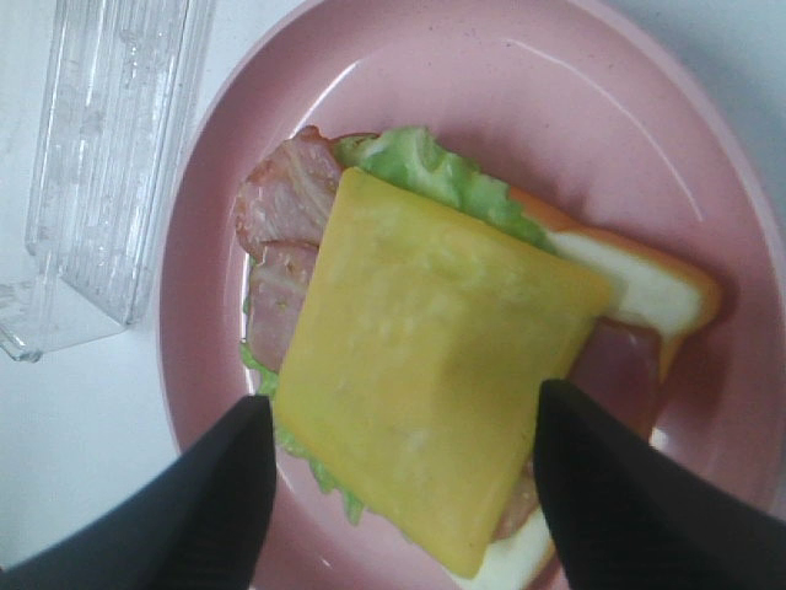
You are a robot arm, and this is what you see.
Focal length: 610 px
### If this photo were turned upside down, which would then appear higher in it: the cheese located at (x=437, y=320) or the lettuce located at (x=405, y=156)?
the cheese

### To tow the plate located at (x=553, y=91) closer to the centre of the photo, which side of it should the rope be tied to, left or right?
left

